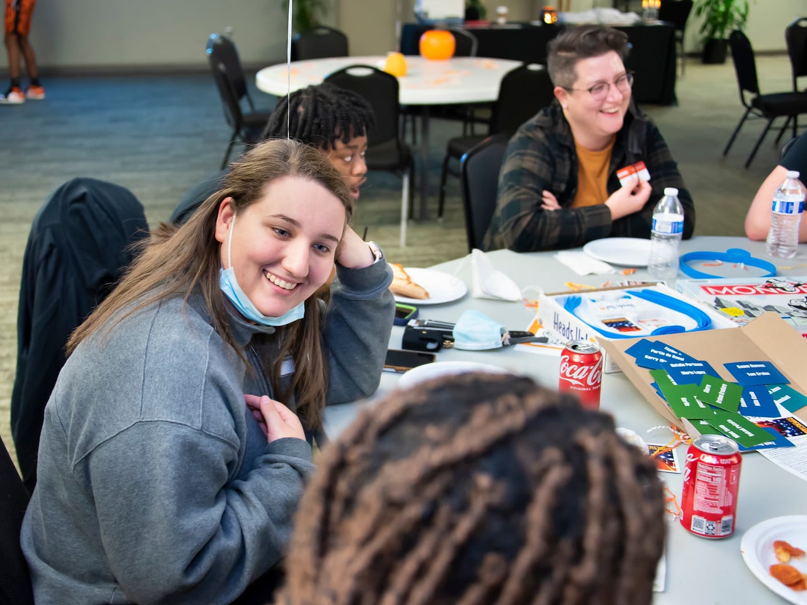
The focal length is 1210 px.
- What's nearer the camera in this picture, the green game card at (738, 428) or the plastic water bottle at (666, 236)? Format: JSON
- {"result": "green game card"}
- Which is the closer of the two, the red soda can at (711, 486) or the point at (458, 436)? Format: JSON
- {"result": "point at (458, 436)"}
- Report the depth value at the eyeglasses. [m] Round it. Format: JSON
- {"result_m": 2.5}
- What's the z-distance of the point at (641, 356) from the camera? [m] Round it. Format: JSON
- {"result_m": 1.8}
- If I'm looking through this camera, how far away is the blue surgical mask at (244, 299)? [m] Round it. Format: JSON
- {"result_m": 1.6}
